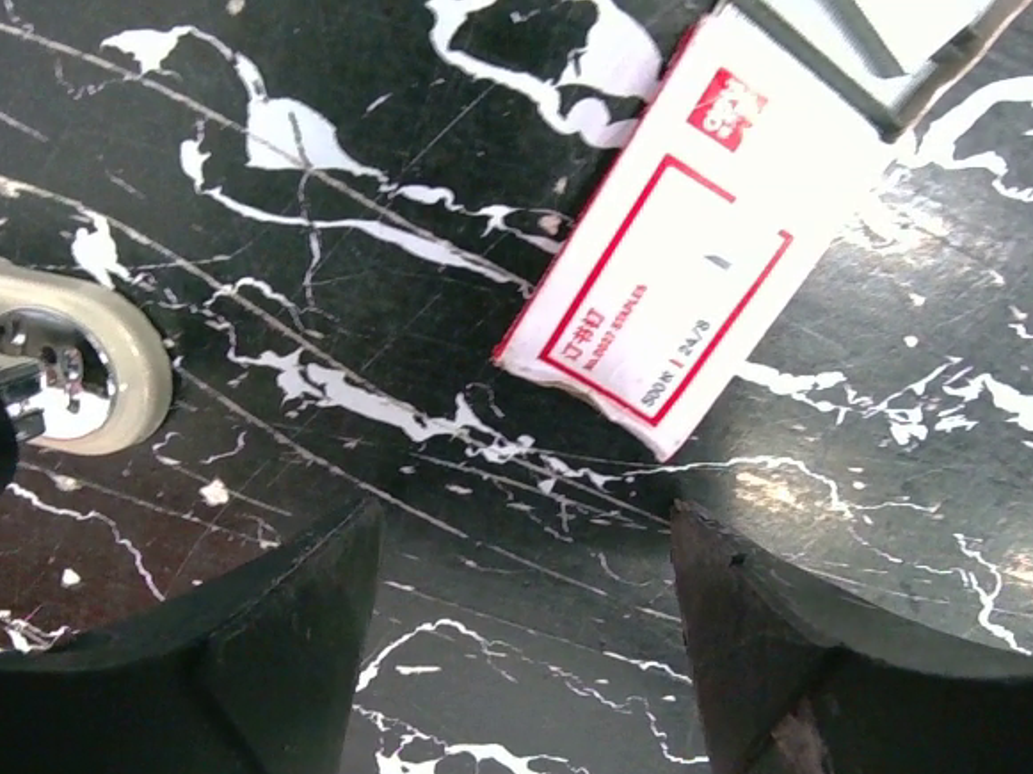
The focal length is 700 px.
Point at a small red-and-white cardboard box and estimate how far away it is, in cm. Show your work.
Location: (736, 180)
Edge pixels: (658, 95), (834, 233)
Size in pixels = sqrt((834 - 658)^2 + (233 - 95)^2) = 224 px
Real size: about 3.8 cm
Depth = focal length * real size / size in pixels = 700 * 3.8 / 224 = 11.9 cm
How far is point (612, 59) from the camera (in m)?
0.121
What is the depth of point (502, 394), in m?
0.145
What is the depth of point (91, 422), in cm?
14.4
